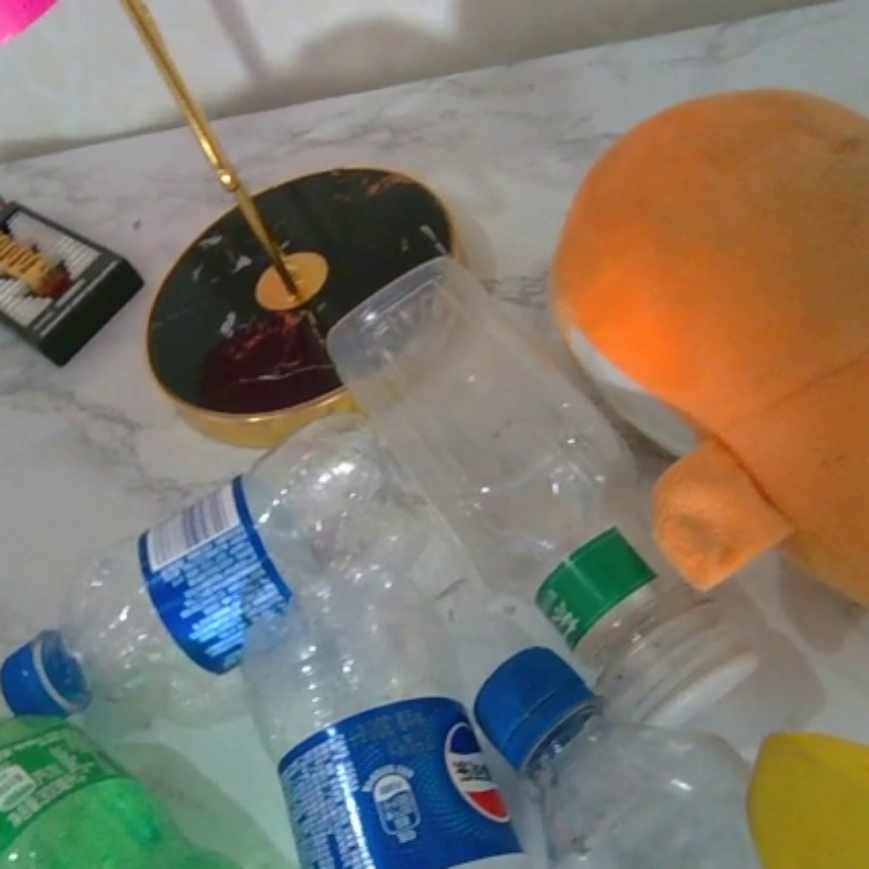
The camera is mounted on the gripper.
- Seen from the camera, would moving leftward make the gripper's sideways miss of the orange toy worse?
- yes
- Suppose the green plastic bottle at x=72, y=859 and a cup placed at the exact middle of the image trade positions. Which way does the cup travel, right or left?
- left
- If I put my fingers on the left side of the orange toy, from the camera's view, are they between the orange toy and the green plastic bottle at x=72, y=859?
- yes
